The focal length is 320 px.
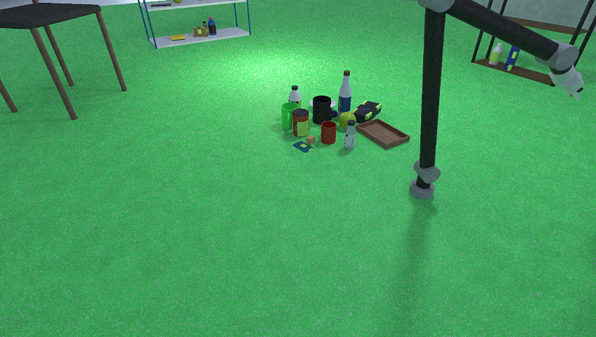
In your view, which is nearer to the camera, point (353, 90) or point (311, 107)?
point (311, 107)

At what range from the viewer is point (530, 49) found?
0.81 metres

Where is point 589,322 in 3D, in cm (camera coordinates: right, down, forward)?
(67.4, 35.7, 75.0)

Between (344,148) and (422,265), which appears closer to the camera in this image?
(422,265)

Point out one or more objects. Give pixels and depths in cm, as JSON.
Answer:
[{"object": "mug", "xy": [322, 109], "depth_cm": 150.8}, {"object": "bottle", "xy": [350, 135], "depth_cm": 132.3}, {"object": "card", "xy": [303, 147], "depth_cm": 138.9}]

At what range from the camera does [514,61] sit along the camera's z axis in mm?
2095

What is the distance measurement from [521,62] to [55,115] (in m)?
2.92

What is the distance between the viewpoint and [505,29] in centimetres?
78.0

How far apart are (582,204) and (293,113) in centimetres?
108.5

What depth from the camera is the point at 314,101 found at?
4.935 feet

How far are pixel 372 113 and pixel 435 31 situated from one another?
77.9 cm

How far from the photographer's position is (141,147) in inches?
55.34

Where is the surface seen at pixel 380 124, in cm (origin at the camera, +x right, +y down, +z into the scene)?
(39.2, -20.9, 154.0)

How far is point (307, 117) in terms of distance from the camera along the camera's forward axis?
1.42 metres

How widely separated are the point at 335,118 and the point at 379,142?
309mm

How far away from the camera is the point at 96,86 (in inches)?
78.35

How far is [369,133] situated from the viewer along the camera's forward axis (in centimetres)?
143.4

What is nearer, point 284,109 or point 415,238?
point 415,238
